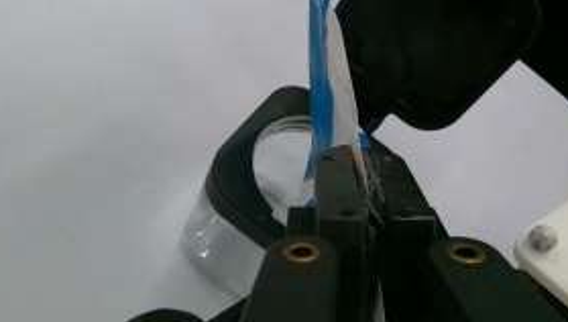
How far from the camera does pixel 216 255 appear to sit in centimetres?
21.9

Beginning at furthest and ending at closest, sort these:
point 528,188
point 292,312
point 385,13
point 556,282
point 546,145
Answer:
point 546,145, point 528,188, point 385,13, point 556,282, point 292,312

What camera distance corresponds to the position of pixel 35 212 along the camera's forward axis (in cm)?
21.8

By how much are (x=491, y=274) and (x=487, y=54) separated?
13.4 centimetres

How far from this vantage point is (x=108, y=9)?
0.299 meters

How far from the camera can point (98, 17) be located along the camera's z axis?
293 millimetres

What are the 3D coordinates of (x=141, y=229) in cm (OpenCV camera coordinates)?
(-7.3, 3.5, 23.1)

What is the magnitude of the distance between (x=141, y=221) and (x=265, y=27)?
0.182 meters

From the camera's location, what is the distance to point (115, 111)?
26.1cm

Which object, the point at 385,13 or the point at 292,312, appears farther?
the point at 385,13

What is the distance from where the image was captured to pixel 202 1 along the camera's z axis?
334 millimetres

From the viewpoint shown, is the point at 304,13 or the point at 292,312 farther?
the point at 304,13

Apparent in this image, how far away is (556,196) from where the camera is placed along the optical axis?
14.33 inches

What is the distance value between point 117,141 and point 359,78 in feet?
0.454

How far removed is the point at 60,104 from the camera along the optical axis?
0.826ft

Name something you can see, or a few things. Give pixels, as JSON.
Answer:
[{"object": "jar", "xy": [231, 239]}]

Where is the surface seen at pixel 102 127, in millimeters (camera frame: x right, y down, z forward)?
(-100, -18, 253)

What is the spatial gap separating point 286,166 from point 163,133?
0.076 m
